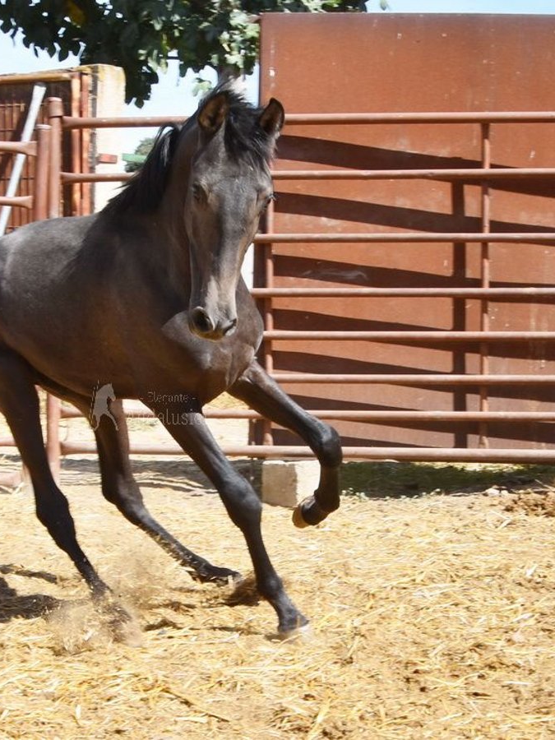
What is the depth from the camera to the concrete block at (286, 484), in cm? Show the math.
Opposite edges: (260, 479), (319, 479)
Real span parallel to the image plane ≈ 33.6 cm
Apparent span = 319 - 260 = 59 px
Focal length ≈ 990 px
Depth = focal length × real span / apparent span = 990 × 33.6 / 59 = 563.8 cm
